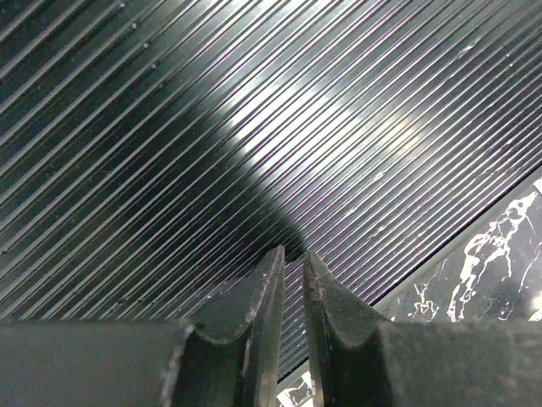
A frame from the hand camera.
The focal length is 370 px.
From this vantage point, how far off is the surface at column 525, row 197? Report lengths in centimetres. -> 28.5
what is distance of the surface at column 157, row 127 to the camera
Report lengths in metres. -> 0.111
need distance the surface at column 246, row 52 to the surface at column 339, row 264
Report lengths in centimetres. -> 9.8
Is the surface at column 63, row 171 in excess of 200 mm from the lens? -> No
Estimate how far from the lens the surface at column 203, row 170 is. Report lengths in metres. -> 0.122
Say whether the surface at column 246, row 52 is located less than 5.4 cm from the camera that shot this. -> No
